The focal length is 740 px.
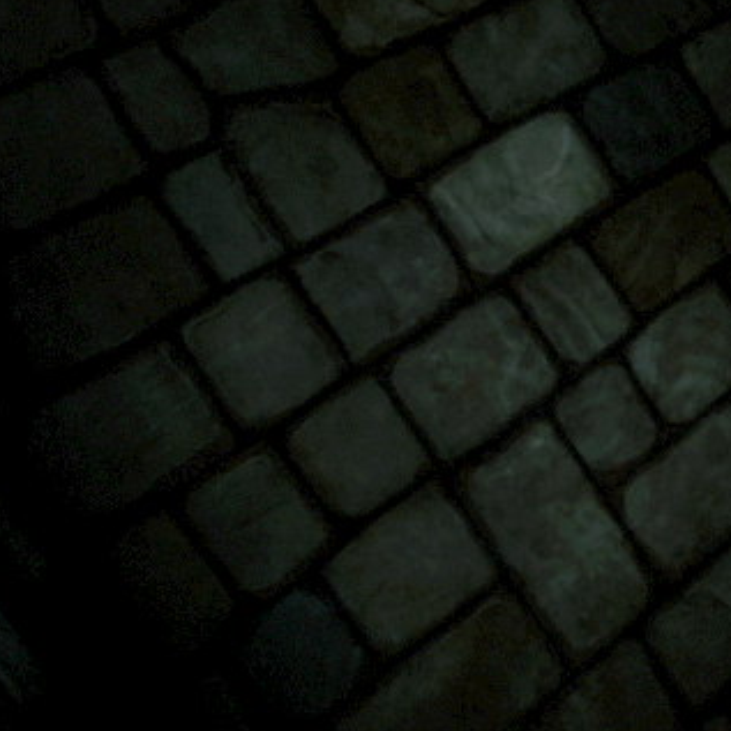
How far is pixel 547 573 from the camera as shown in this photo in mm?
2098

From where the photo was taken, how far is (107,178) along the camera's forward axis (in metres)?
2.03

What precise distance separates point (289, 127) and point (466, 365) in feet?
2.71

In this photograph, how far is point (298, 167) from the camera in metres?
2.10

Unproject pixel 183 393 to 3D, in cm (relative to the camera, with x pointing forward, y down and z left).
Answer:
(201, 7, 45)

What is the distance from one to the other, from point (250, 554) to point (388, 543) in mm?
361

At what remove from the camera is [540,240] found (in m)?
2.19

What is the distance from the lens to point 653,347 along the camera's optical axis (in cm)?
220

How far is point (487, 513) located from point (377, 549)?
0.33 meters

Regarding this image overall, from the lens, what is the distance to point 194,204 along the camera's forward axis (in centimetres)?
207

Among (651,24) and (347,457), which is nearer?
(347,457)

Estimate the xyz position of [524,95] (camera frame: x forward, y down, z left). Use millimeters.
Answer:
(2220, -831, -495)

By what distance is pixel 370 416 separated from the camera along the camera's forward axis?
81.5 inches

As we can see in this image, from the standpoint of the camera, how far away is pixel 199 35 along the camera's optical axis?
6.89 ft

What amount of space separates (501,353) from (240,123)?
0.96 metres

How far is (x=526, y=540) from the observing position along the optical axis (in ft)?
6.87

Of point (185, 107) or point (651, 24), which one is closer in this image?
point (185, 107)

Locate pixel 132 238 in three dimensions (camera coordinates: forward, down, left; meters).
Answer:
(2.03, -0.33, 0.58)

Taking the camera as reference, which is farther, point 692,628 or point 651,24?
point 651,24

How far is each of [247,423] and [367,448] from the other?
323mm

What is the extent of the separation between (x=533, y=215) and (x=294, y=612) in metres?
1.32
